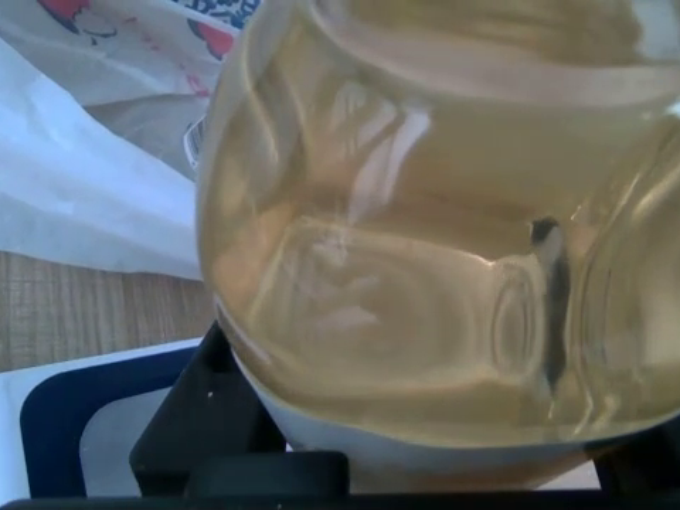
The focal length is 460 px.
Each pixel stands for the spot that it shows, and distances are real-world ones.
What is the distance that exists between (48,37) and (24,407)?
0.21 metres

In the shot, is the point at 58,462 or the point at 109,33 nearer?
the point at 58,462

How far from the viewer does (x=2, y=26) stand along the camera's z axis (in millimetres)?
235

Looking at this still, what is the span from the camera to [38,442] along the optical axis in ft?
0.40

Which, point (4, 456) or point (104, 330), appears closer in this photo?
point (4, 456)

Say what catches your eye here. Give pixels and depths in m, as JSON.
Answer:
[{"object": "scanner", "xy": [55, 439], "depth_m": 0.125}, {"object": "bag", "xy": [43, 156], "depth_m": 0.140}]

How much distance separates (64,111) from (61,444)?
95 mm

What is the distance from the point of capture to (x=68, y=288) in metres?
0.20

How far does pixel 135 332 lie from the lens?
0.706ft

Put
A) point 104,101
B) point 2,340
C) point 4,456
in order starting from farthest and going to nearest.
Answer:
1. point 104,101
2. point 2,340
3. point 4,456

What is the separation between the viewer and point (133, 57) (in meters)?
0.27

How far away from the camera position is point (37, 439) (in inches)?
4.81

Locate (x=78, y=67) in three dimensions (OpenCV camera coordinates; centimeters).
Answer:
(-13.4, -9.7, 24.9)

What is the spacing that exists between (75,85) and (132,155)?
0.12 metres

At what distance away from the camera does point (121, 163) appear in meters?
0.15

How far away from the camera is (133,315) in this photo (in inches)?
8.57

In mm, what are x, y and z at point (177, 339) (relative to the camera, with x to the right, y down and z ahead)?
(-78, 41, 231)

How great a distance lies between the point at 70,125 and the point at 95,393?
0.260 feet
